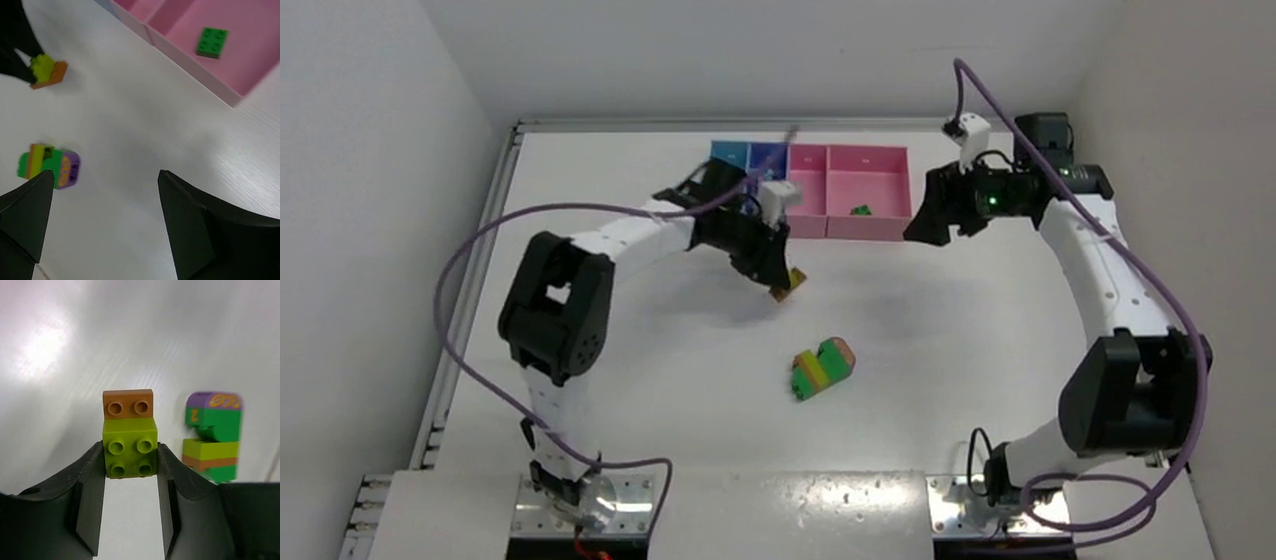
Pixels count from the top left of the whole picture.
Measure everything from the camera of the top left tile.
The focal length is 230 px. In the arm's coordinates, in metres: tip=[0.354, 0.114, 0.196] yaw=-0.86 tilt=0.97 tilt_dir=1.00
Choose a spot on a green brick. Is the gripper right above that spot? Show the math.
Green brick: at (212, 42)
Spot straight below the gripper: (160, 164)
Gap right in the image ≈ 0.076 m
Gap up in the image ≈ 0.162 m
Image right, in the arm's axes = (cos(yaw), sin(yaw)) = (cos(-0.86), sin(-0.86)) = (0.652, -0.758)
Image up, in the arm's axes = (-sin(yaw), cos(yaw)) = (0.758, 0.652)
Move = gap right × image right + gap up × image up = 0.076 × (0.652, -0.758) + 0.162 × (0.758, 0.652) = (0.172, 0.048) m
Goal = tip + move = (0.354, 0.114) + (0.172, 0.048) = (0.526, 0.162) m
Distance to move = √(0.172² + 0.048²) = 0.179 m
Lined up (within 0.02 m)? 0.179 ≥ 0.02, so no
